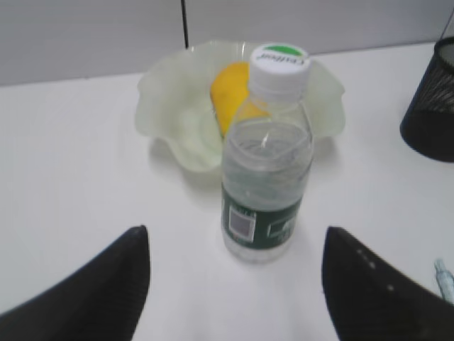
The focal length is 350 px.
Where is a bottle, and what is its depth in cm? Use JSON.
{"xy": [268, 143], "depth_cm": 20.1}
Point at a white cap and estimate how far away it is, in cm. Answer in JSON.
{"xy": [279, 67], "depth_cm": 17.1}
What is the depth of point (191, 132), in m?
0.383
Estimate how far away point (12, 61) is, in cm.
42.4
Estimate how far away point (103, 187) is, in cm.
33.2
